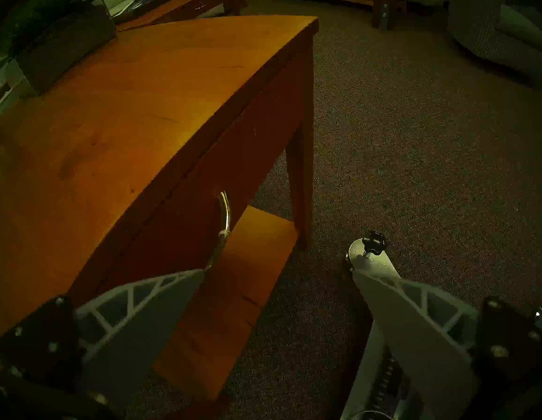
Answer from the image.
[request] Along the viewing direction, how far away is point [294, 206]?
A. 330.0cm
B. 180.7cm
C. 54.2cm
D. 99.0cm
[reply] C.
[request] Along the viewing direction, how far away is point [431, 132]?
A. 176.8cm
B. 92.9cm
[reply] B.
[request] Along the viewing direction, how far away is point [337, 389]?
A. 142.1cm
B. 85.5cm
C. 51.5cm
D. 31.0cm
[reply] C.
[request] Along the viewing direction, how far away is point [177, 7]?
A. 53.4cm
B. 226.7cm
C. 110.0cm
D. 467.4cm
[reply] C.
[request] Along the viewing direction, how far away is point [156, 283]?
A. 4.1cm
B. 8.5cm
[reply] B.
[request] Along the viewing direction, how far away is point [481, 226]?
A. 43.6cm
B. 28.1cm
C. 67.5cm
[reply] C.
